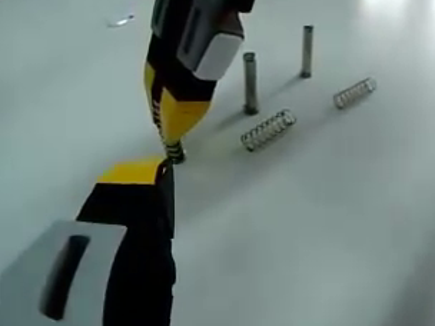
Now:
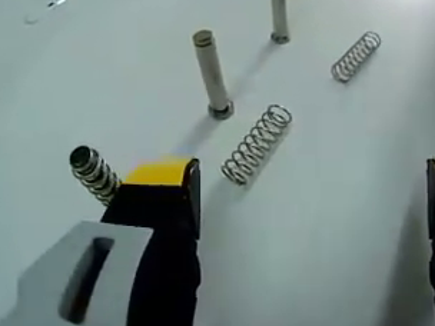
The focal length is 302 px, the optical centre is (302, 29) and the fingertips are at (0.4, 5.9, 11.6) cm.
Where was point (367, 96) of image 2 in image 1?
[353, 120]
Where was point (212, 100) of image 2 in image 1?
[247, 101]
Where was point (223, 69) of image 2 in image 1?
[258, 82]
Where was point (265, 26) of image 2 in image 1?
[296, 64]
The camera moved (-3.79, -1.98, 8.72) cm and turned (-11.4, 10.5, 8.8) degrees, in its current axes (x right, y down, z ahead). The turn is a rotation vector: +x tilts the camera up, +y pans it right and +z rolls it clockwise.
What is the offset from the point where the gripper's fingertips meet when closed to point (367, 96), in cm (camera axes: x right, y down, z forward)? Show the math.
Match in image 1: (353, 120)
Lens distortion: small
Without the rotation = (353, 120) rotated by (11.4, -10.5, -8.8) degrees = (304, 52)
Parallax in x = 304 - 367 = -63 px
Pixels from centre = 304 - 302 = 2 px
Depth = (focal length × move right - pixels from centre × move ahead) / parallax = (302 × (-3.79) - 2 × 8.72) / (-63) = (-1144.58 - 17.44) / (-63) = -1162.02 / (-63) = 18.4 cm
Right of the camera = (x - centre x) × depth / focal length = (367 - 302) × 18.4 / 302 = 4.0 cm
Down from the camera = (y - centre y) × depth / focal length = (96 - 29) × 18.4 / 302 = 4.1 cm
Offset = (right, down, depth) - fingertips = (4.0, 4.1, 18.4) - (0.4, 5.9, 11.6) = (3.6, -1.8, 6.8) cm
Between the fingers? no
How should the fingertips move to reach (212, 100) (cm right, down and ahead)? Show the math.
Match in image 1: (247, 101)
Lens distortion: small
Without the rotation = (247, 101) rotated by (11.4, -10.5, -8.8) degrees = (197, 54)
Parallax in y = 54 - 100 = -46 px
Pixels from centre = 54 - 29 = 25 px
Depth = (focal length × move down - pixels from centre × move ahead) / parallax = (302 × (-1.98) - 25 × 8.72) / (-46) = (-597.96 - 218) / (-46) = -815.96 / (-46) = 17.7 cm
Right of the camera ≈ -5.6 cm
Down from the camera ≈ 4.4 cm
Offset = (right, down, depth) - fingertips = (-5.6, 4.4, 17.7) - (0.4, 5.9, 11.6) = (-6.0, -1.5, 6.1) cm
Between the fingers? no
